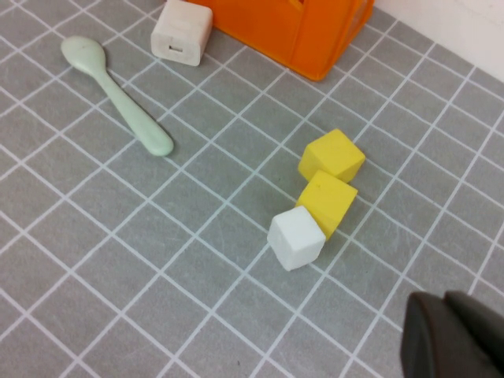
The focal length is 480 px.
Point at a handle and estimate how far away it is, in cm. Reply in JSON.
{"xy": [150, 133], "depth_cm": 41.7}
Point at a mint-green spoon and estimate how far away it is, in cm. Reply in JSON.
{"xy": [83, 51], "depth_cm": 45.2}
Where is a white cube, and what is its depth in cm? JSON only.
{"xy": [296, 239], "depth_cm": 34.4}
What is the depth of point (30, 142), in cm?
40.1
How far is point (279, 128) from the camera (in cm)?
44.7
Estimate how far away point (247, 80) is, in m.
0.472
